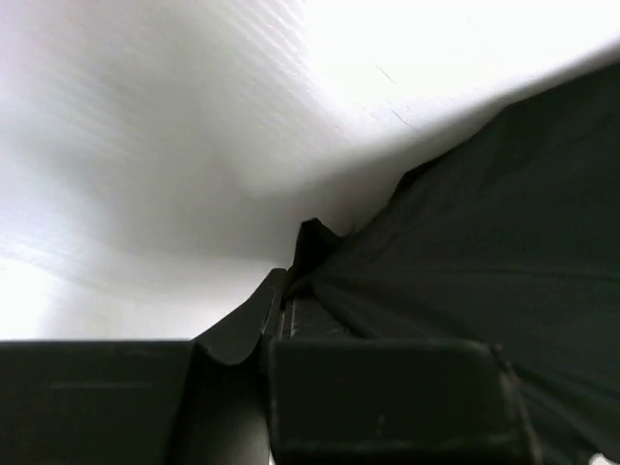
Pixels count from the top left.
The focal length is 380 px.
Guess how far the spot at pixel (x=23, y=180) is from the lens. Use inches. Around 4.9 in
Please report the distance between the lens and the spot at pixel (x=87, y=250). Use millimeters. Around 150 mm
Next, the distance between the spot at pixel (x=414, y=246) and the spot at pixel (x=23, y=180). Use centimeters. Around 14.0 cm
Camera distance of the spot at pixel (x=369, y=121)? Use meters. Around 0.122 m
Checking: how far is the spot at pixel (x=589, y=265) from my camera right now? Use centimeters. Around 14.3 cm
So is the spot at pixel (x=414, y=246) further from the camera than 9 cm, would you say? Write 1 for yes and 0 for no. 1
